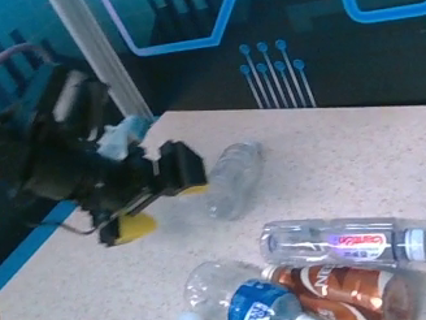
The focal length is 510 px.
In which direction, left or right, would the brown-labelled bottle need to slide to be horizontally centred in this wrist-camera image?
left
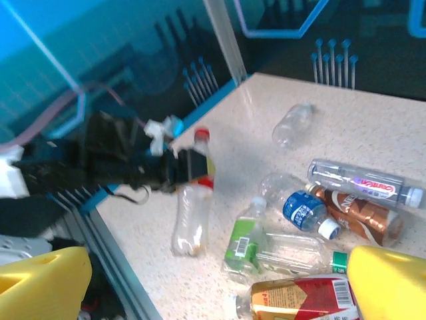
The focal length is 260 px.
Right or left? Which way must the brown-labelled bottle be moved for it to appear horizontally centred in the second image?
left
